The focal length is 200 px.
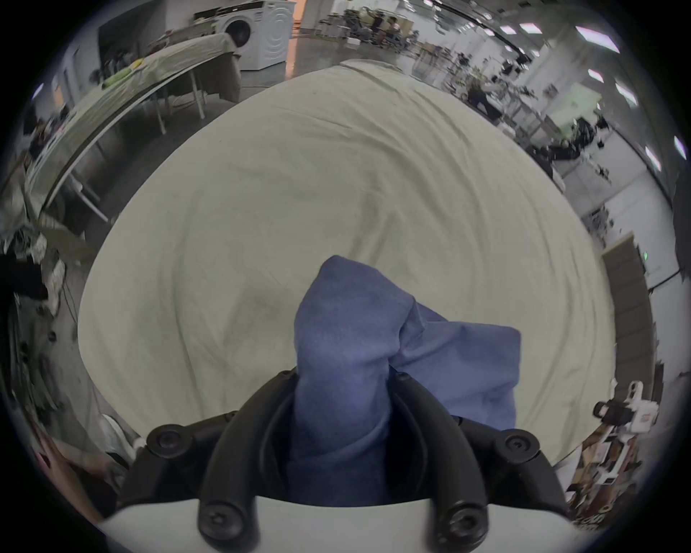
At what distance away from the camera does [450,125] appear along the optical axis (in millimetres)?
350

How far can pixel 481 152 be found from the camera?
13.36 inches

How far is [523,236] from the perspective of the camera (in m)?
0.27

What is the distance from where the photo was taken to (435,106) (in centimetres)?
39.0

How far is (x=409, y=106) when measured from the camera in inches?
13.42
